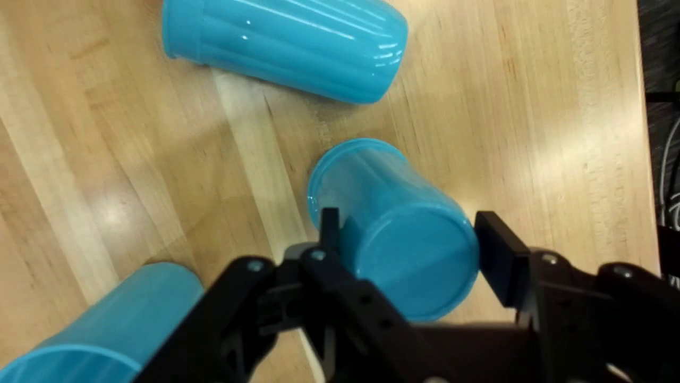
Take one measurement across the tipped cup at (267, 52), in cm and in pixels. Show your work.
True size ~ 12.6 cm
Edge pixels: (166, 52), (404, 52)
Size in the image = 404 - 166 = 238 px
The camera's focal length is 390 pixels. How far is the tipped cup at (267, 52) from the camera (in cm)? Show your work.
Depth = focal length * true size / size in the image = 390 * 12.6 / 238 = 20.6 cm
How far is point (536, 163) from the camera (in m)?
0.291
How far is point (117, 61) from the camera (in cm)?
24.8
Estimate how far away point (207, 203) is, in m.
0.268
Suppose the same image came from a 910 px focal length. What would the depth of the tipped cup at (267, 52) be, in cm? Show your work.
Depth = focal length * true size / size in the image = 910 * 12.6 / 238 = 48.2 cm
